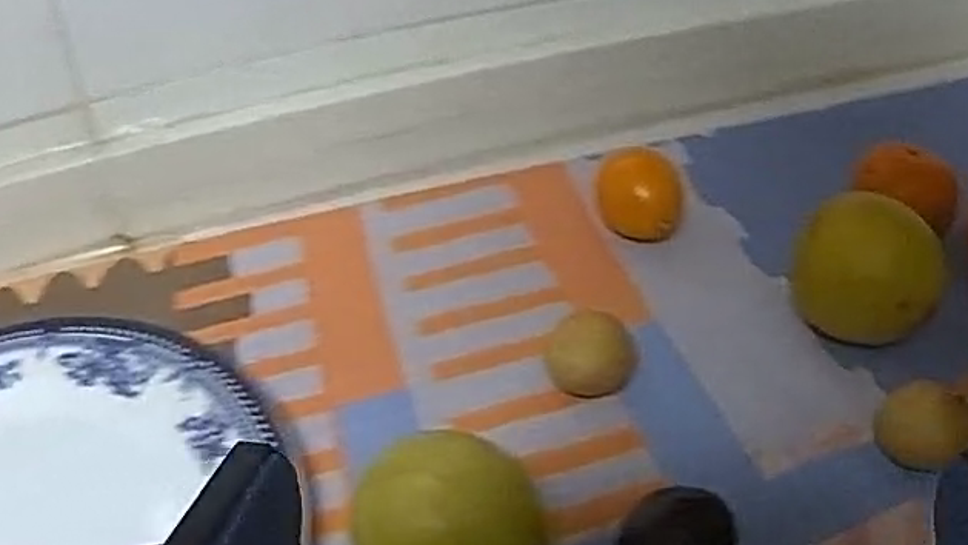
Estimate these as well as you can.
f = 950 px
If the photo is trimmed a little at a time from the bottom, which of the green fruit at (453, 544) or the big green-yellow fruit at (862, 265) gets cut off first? the green fruit
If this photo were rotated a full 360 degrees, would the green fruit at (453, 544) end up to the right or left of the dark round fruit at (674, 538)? left
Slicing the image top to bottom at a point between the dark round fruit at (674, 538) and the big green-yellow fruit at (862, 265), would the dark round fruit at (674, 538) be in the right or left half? left
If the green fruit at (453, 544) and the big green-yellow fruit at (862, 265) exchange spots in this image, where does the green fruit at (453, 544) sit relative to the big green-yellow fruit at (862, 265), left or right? right
